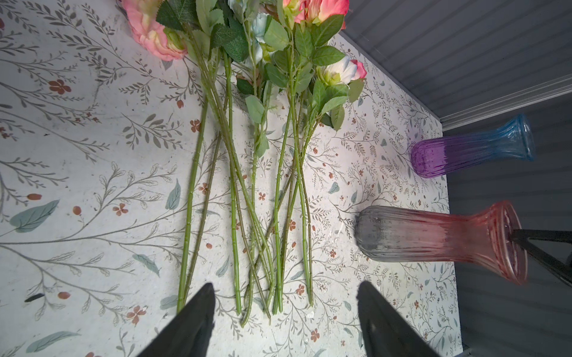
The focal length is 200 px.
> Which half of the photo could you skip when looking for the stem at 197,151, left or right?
Right
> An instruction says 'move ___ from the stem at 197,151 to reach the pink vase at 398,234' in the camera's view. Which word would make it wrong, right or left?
Left
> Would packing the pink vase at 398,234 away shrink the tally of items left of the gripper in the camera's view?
No
